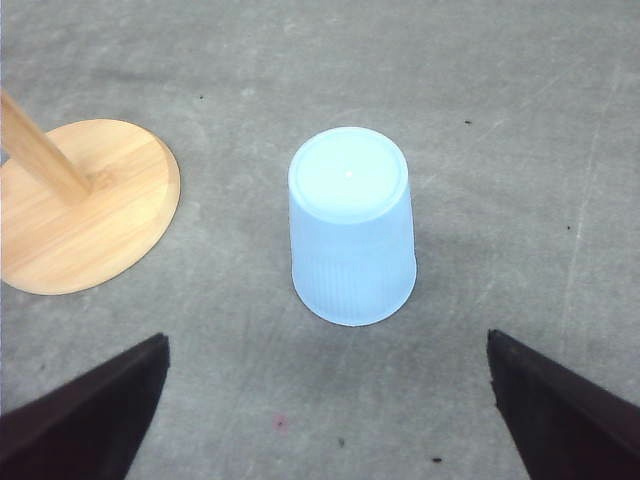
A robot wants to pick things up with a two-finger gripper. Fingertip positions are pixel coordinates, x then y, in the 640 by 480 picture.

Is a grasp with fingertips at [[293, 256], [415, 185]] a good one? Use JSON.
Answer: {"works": true}

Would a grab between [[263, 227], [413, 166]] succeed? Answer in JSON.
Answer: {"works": true}

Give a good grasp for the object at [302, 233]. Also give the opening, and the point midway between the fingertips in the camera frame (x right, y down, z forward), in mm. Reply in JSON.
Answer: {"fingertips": [[273, 225], [428, 214]], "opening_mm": 81, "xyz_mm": [11, -10, 235]}

